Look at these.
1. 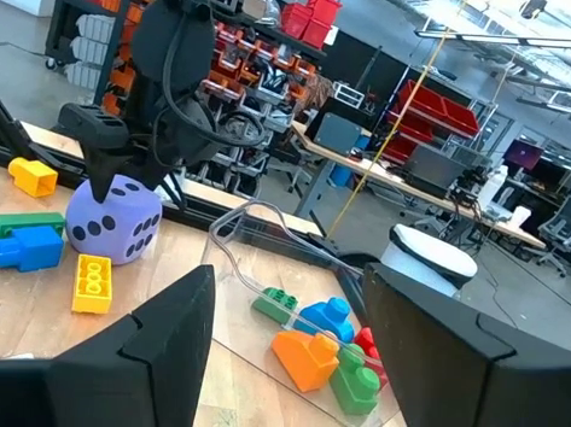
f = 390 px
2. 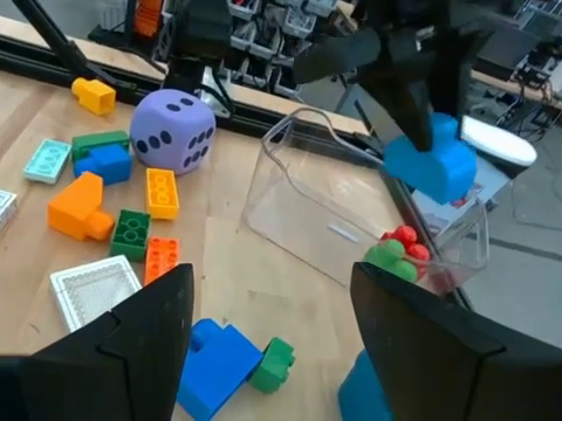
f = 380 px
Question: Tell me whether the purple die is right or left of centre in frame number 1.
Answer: Left

